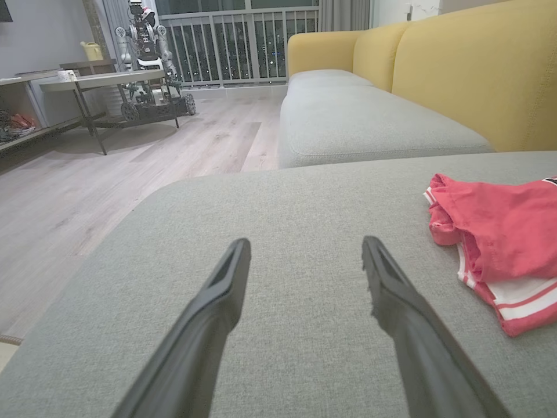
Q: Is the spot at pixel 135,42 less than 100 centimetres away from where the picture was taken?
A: no
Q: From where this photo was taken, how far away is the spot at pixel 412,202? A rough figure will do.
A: The range from the camera to the spot at pixel 412,202 is 35 centimetres.
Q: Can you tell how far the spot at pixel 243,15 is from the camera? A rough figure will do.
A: The z-distance from the camera to the spot at pixel 243,15 is 358 centimetres.
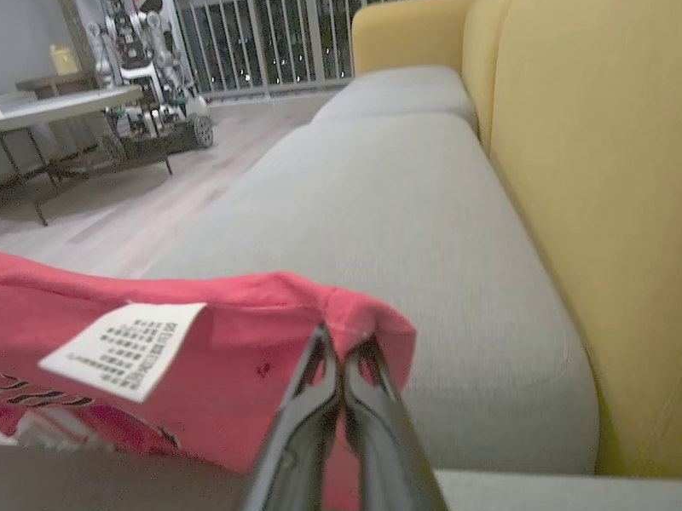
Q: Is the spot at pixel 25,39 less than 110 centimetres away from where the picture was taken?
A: no
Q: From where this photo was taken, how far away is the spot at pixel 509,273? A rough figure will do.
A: The range from the camera to the spot at pixel 509,273 is 46 centimetres.
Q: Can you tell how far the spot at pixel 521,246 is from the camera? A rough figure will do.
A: The z-distance from the camera to the spot at pixel 521,246 is 51 centimetres.
